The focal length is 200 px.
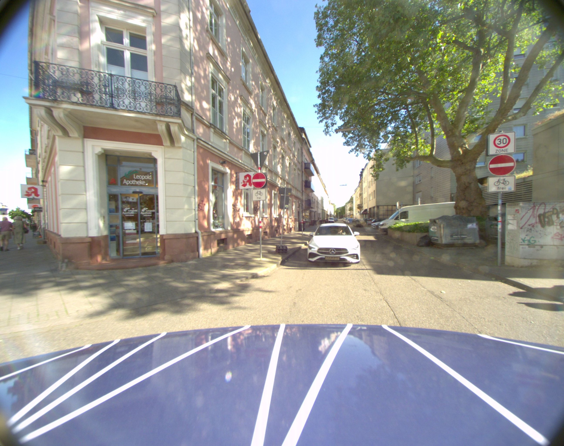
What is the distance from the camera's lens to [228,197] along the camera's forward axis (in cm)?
910

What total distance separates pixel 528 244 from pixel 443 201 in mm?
23970

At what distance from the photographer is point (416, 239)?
11404 mm

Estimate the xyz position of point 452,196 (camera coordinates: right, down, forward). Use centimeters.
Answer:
(1959, -326, 2295)

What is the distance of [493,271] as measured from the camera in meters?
6.14

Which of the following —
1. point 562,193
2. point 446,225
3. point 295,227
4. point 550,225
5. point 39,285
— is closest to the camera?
point 39,285

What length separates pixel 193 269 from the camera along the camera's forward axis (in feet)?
20.4

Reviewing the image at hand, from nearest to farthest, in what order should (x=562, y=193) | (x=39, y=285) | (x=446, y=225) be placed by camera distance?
(x=39, y=285) → (x=446, y=225) → (x=562, y=193)

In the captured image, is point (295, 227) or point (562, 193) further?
point (295, 227)

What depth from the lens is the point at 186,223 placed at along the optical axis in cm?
655

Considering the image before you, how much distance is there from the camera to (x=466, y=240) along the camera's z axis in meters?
9.28

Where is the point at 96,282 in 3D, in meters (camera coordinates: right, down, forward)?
(-4.75, 1.45, 5.04)

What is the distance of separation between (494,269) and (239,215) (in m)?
10.3

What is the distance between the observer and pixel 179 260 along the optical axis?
20.7ft

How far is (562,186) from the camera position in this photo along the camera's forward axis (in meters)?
11.6

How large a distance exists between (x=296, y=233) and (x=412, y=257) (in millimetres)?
11375

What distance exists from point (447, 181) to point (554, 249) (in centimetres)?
2336

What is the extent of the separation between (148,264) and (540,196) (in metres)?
22.4

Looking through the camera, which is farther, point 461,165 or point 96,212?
point 461,165

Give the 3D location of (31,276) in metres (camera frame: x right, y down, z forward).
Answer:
(-7.08, 1.45, 5.57)

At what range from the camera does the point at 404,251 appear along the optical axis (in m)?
11.5

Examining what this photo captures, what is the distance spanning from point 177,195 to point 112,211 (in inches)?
110

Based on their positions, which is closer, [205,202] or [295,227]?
[205,202]
